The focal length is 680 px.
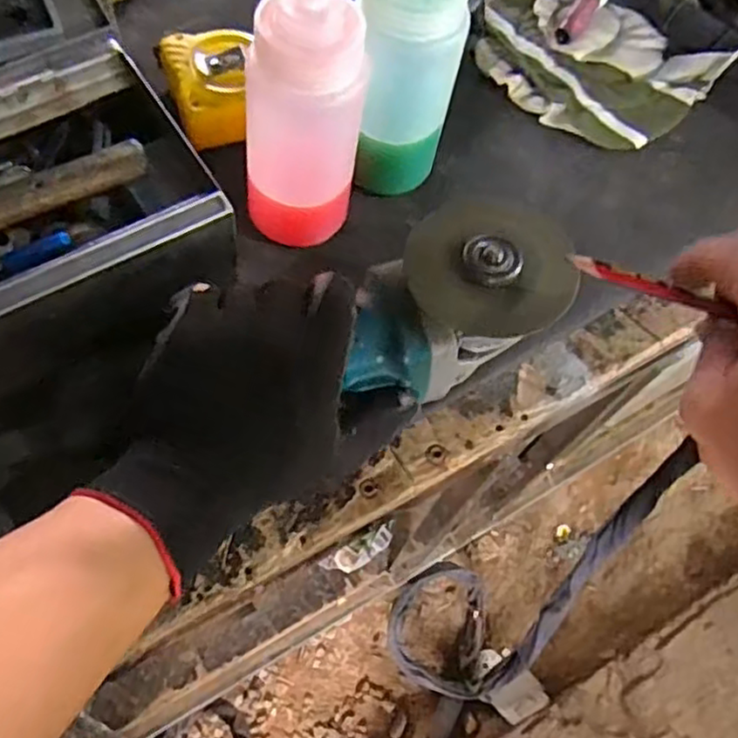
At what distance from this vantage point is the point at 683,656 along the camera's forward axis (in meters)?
1.128

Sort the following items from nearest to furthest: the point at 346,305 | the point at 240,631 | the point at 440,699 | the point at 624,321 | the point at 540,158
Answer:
1. the point at 346,305
2. the point at 624,321
3. the point at 540,158
4. the point at 240,631
5. the point at 440,699

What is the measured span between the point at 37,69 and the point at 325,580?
2.689 feet

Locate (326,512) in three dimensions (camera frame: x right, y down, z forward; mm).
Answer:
(-25, 84, 388)

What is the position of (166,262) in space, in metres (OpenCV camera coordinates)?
(-0.114, -0.059, 0.376)

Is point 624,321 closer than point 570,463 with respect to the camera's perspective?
Yes

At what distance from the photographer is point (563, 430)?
1114mm

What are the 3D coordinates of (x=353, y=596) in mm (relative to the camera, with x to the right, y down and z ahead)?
(-25, 355, 1029)

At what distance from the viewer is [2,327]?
0.363m

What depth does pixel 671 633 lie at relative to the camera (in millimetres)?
1142

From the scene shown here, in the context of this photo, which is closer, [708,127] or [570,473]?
[708,127]

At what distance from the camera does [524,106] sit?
1.773 feet

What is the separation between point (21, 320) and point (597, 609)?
1129 mm

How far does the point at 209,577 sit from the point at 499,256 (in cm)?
23.2

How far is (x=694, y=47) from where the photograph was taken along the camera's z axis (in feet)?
1.852

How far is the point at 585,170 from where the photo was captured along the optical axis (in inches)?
20.50

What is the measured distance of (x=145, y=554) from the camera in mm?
271

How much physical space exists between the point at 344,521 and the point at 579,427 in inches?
31.97

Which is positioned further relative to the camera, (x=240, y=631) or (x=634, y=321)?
(x=240, y=631)

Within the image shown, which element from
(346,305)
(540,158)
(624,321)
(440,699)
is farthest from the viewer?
(440,699)

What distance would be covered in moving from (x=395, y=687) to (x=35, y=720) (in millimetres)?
1002

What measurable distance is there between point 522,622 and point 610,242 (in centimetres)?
88.6

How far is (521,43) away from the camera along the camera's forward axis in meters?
0.558
